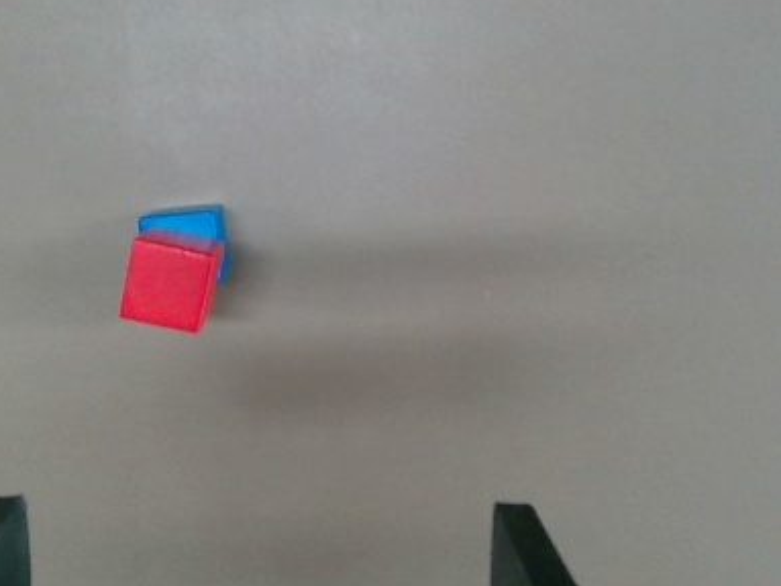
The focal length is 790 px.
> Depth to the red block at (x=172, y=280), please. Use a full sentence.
Measured from the camera, the red block at (x=172, y=280) is 18.2 inches away.
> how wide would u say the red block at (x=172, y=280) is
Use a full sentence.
For the red block at (x=172, y=280), the width is 2.1 inches.
